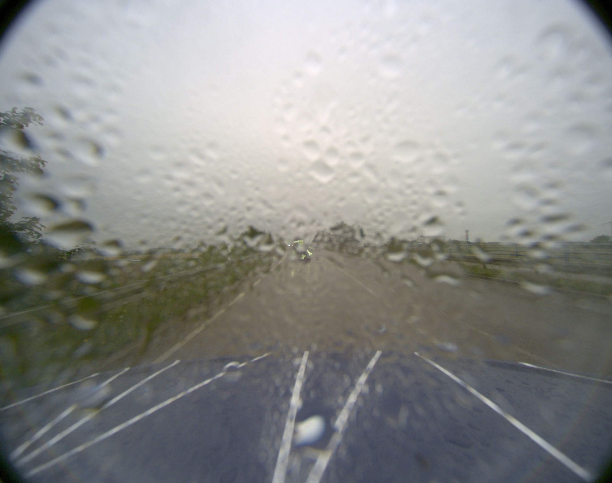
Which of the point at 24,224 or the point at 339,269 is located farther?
the point at 339,269

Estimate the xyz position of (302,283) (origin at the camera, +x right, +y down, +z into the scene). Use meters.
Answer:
(-0.18, 1.57, 8.63)

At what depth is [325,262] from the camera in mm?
16344

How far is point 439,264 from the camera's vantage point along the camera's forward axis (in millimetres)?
12759

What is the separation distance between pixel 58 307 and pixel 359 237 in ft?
150

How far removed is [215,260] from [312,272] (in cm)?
763

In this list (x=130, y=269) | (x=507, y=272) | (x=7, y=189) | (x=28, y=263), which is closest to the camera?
(x=7, y=189)

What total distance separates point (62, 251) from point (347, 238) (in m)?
45.6

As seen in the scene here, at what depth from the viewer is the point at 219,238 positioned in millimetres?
8354

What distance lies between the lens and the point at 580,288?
21.0ft

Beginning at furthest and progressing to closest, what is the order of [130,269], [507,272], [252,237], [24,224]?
[130,269]
[252,237]
[507,272]
[24,224]

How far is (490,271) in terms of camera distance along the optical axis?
949cm

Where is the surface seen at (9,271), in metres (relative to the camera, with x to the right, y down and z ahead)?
(-6.93, 0.65, 5.01)

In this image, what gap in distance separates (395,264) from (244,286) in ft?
35.8

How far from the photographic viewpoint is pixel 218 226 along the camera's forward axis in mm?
8267

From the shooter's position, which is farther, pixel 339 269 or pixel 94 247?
pixel 339 269

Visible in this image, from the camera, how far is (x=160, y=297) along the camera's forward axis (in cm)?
437

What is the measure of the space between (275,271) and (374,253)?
12500mm

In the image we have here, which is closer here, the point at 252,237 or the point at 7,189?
the point at 7,189

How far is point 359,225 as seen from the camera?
158 ft

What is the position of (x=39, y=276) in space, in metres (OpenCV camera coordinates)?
(-6.37, 0.79, 5.12)

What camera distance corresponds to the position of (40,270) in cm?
523

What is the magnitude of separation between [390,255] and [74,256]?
19.5 m
